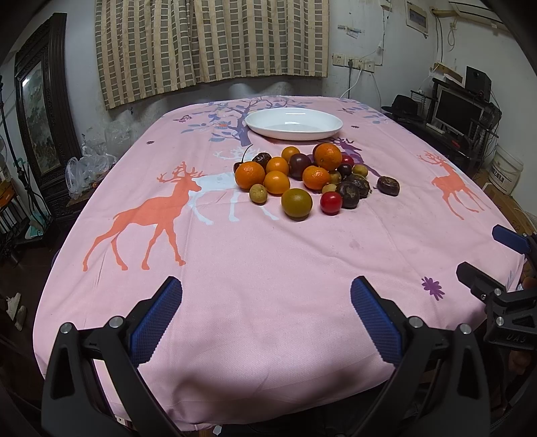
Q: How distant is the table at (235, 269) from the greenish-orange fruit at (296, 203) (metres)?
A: 0.107 metres
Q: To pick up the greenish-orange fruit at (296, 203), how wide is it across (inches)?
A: 1.6 inches
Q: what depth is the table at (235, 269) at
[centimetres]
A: 20.9 centimetres
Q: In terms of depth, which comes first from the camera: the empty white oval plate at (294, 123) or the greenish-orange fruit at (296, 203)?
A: the greenish-orange fruit
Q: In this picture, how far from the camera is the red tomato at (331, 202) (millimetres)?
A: 255 millimetres
